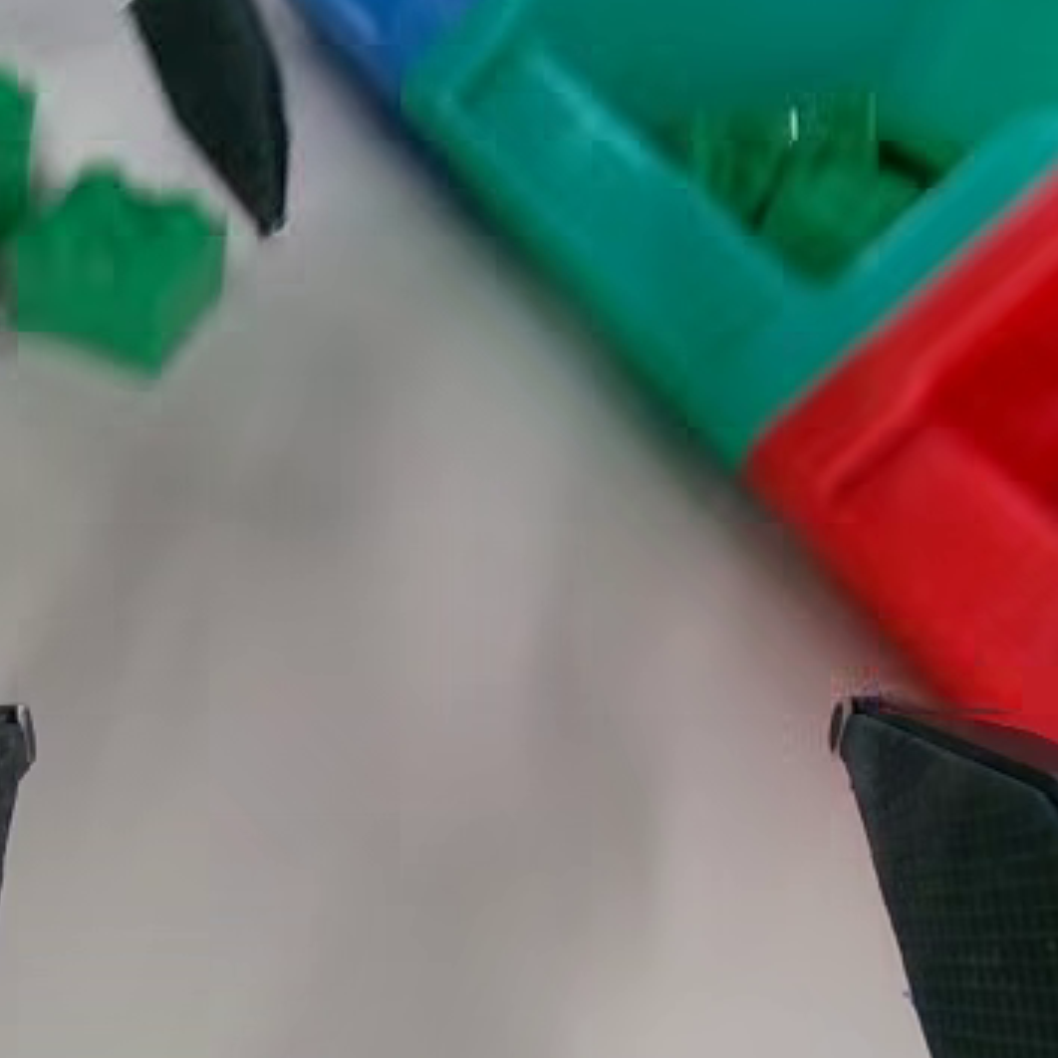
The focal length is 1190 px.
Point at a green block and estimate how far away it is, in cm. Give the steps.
Location: (118, 270)
Endpoints: (19, 234), (214, 301)
Size in pixels = √((214 - 19)² + (301 - 234)²) = 206 px
True size ≈ 3.8 cm
Distance = focal length · true size / size in pixels = 1190 · 3.8 / 206 = 22.0 cm
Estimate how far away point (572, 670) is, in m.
0.19
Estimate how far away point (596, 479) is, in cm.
22.4
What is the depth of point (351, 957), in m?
0.16
